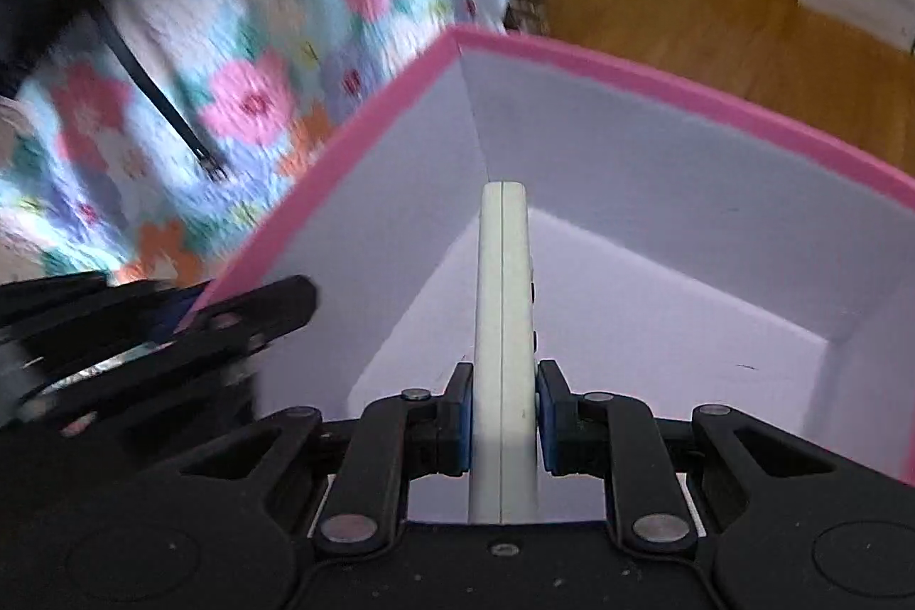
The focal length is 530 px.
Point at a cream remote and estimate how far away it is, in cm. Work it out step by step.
Location: (505, 304)
Edge pixels: (474, 352), (536, 352)
Apparent size = 536 - 474 = 62 px
Actual size ≈ 1.6 cm
Distance from the camera = focal length × actual size / apparent size = 530 × 1.6 / 62 = 13.7 cm
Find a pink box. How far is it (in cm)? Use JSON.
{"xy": [701, 166], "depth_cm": 18.2}
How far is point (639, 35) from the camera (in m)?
1.469
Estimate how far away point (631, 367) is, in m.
0.226
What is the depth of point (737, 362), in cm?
21.8
